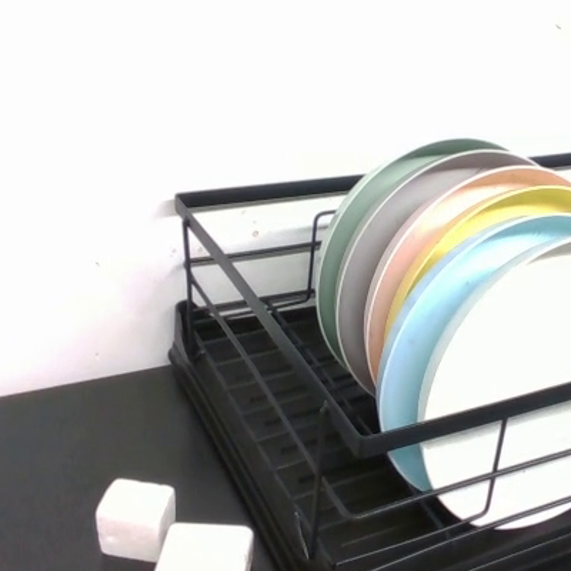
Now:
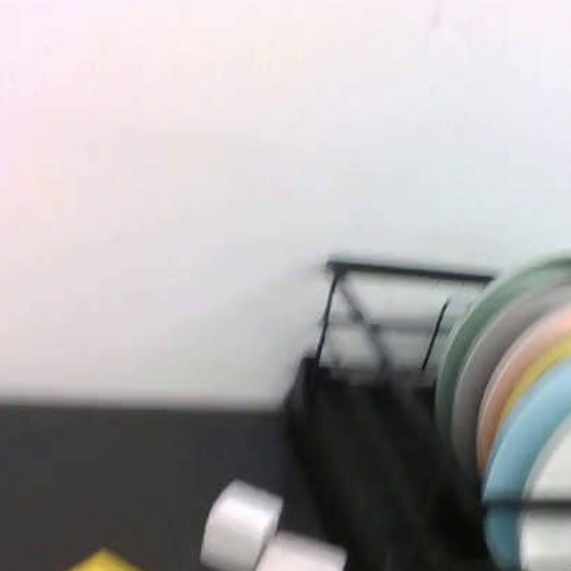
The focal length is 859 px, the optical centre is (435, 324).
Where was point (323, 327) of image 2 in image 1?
[187, 269]
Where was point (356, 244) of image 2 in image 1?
[199, 171]
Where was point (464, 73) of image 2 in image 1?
out of view
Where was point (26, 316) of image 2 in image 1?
out of view
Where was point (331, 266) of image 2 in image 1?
[177, 200]
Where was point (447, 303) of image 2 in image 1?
[319, 212]
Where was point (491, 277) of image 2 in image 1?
[353, 181]
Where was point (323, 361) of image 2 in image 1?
[196, 303]
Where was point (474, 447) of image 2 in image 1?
[367, 367]
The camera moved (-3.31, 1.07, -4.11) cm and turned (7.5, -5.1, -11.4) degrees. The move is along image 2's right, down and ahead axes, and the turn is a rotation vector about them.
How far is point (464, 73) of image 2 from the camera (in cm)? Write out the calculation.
In image 1: out of view, so can't triangulate
Depth by eye ≈ 64.6 cm
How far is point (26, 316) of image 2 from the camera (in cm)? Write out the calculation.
In image 1: out of view, so can't triangulate
Depth by eye ≈ 62.6 cm
